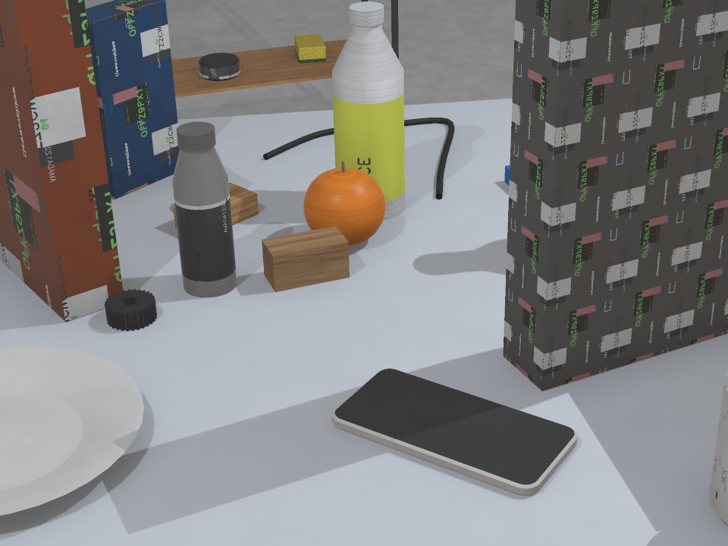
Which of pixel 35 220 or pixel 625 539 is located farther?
pixel 35 220

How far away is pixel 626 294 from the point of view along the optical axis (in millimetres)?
881

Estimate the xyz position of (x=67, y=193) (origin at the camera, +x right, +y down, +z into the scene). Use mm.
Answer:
(-226, -61, 945)

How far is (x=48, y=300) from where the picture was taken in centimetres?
100.6

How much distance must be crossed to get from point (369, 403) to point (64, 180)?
0.292m

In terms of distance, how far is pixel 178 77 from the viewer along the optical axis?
8.441 feet

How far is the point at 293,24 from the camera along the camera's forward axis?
3703 mm

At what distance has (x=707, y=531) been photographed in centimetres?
75.0

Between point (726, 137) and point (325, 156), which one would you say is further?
point (325, 156)

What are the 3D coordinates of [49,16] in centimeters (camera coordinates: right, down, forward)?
(-22.4, -18.3, 88.3)

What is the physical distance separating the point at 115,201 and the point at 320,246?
268 mm

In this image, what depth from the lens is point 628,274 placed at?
874 millimetres

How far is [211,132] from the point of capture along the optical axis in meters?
0.966

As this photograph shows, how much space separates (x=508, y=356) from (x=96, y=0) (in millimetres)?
3347

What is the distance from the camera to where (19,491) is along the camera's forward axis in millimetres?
784

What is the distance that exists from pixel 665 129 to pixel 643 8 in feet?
0.298

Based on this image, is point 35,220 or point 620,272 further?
point 35,220

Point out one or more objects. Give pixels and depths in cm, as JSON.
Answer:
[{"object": "bottle", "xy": [371, 105], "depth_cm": 108.2}, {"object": "box", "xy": [134, 92], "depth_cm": 117.0}]
